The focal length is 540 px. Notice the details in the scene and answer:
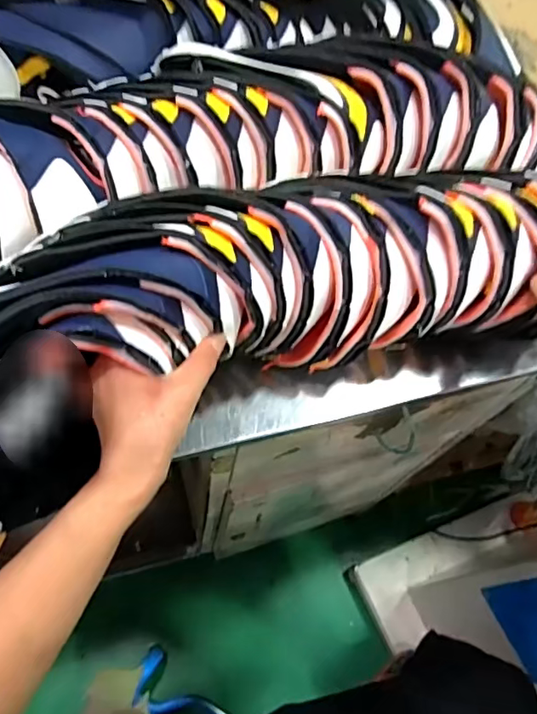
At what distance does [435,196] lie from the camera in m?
0.418

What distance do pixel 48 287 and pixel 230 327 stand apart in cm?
13.0

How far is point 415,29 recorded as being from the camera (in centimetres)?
57.6

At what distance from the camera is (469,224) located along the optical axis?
0.417 metres

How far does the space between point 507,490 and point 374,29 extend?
3.627 feet

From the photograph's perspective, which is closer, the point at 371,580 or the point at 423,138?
the point at 423,138

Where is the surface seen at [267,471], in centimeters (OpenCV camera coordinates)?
(-0.3, 13.2, 61.6)

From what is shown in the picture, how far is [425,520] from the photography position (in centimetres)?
129.5

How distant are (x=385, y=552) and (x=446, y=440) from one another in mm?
525

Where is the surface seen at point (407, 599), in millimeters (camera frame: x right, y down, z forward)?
(286, 510, 1145)

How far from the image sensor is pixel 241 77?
457 mm

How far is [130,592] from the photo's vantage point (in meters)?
1.135

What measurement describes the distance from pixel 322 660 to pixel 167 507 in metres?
0.455

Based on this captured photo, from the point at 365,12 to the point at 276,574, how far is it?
1032 millimetres

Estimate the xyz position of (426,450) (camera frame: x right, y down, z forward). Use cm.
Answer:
(22.4, 13.5, 79.6)

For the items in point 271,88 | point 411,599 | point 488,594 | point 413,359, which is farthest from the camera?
point 411,599

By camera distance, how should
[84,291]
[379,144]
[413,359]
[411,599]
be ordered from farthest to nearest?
[411,599] > [413,359] > [379,144] > [84,291]

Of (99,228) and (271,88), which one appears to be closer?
(99,228)

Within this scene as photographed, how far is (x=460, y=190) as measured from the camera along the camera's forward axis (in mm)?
438

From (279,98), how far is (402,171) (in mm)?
138

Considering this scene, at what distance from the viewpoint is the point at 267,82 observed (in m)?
0.458

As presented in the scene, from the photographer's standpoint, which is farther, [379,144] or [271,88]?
[379,144]

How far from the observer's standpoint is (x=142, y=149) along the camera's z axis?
44.7 centimetres
